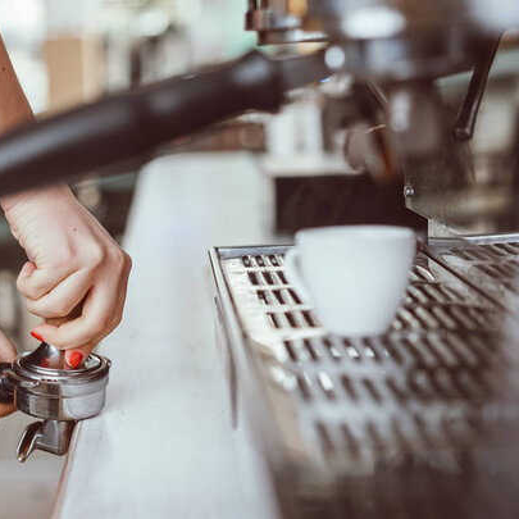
What is the direct line distance between the spot at pixel <324, 356> and the white espresso cup at <353, 274>? No need to be exact.
0.06 meters
Estimate the camera's range to the white espresso cup at <353, 274>. No need to be exact.
0.90 meters
Guess how far the spot at pixel <427, 59> is from the lens. No need to be exact.
0.82 meters
distance from camera to the spot at pixel <324, 356>? No need to be exact.
0.89 meters
